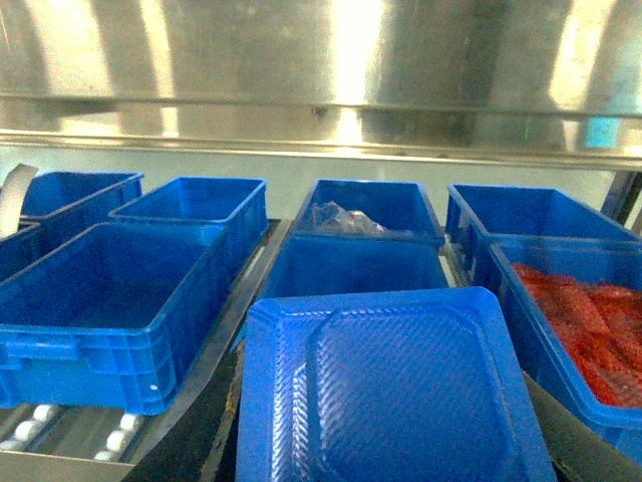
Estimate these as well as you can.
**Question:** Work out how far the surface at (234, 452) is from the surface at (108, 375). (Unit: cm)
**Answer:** They're about 61.4 centimeters apart.

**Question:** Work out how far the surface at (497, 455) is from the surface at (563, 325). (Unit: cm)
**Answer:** They're about 76.5 centimeters apart.

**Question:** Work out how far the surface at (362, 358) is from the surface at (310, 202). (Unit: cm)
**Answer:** They're about 105.3 centimeters apart.

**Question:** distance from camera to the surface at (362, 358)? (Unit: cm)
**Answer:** Roughly 6.6 centimeters from the viewpoint.

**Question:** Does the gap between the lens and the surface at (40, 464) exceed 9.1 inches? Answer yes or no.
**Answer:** Yes

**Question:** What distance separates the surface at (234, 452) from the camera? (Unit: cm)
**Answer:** 6.4 centimeters, roughly.

